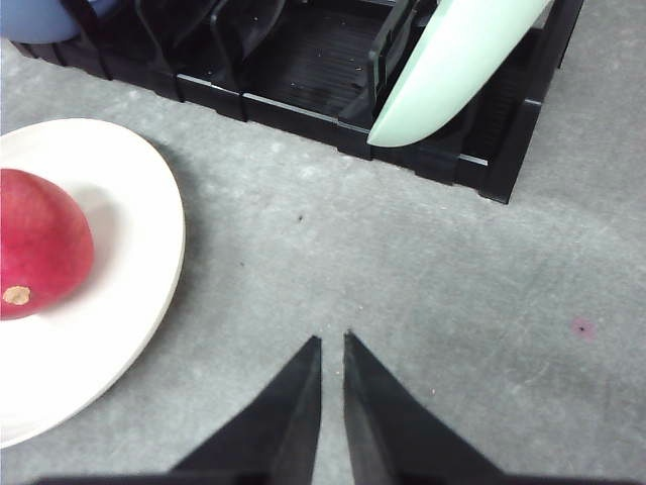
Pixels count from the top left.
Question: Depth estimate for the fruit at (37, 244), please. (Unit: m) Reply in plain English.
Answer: Along the camera's viewing axis, the fruit at (37, 244) is 0.223 m out.

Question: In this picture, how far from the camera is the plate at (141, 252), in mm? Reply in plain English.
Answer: The plate at (141, 252) sits 276 mm from the camera.

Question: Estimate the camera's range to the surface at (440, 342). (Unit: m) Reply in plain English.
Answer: Seen from the camera, the surface at (440, 342) lies at a depth of 0.227 m.

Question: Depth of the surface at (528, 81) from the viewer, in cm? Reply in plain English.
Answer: The estimated depth of the surface at (528, 81) from the camera is 19.4 cm.

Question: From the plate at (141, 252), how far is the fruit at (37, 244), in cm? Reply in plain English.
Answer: Taking depth into account, the plate at (141, 252) and the fruit at (37, 244) are 6.0 cm apart.

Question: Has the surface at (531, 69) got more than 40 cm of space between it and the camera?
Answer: No.

